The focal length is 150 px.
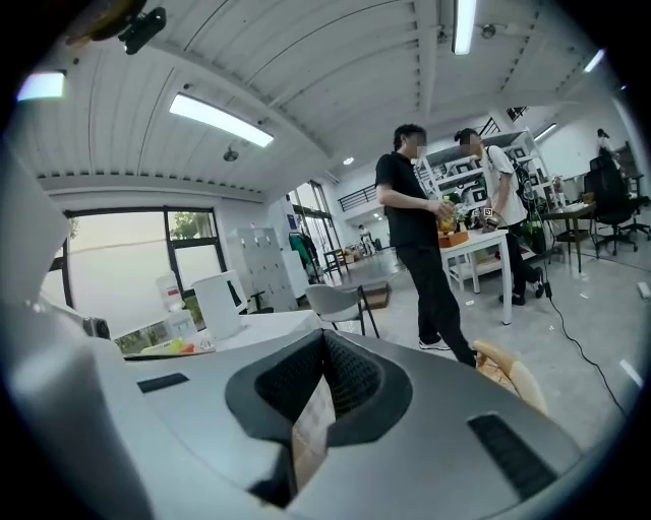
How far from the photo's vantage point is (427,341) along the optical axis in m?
1.035

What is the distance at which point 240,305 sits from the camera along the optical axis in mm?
601

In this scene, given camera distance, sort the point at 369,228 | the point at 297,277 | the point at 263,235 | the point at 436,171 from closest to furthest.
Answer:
1. the point at 436,171
2. the point at 263,235
3. the point at 297,277
4. the point at 369,228

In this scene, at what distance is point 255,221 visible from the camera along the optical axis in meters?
3.319

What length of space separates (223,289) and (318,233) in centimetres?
472.3

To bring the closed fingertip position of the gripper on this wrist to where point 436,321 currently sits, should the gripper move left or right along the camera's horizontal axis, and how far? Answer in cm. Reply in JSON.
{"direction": "right", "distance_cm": 66.6}

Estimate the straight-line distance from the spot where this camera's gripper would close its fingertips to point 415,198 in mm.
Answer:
925

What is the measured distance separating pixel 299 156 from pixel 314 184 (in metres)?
3.039

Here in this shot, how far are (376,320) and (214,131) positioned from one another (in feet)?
10.550

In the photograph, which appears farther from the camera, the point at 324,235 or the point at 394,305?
the point at 324,235

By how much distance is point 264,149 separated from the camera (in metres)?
2.114

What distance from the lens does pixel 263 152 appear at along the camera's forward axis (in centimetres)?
217.9

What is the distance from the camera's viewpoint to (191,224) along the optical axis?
2.262 meters

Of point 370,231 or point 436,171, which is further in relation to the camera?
point 370,231

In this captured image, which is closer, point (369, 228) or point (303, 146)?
point (303, 146)

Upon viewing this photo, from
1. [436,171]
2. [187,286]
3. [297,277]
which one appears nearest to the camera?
[436,171]

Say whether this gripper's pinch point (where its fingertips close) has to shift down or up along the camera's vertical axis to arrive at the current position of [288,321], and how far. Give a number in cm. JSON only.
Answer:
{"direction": "down", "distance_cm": 17.1}

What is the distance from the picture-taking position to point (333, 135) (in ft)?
7.436

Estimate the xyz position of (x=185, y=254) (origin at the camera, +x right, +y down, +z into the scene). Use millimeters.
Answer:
(-2392, -68, 2094)

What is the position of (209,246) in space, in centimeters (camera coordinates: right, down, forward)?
(-220.4, -22.9, 249.9)

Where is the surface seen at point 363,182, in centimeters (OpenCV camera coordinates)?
(125.4, -253.3, 473.6)

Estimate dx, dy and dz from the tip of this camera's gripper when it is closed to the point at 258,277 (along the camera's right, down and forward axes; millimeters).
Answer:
(-1134, 278, 2387)

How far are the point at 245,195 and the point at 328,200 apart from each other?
9.707 feet

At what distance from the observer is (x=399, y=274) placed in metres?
2.628

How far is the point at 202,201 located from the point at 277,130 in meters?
1.876

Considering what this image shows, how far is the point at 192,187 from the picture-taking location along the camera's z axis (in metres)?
2.012

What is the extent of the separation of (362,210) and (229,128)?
4.354 metres
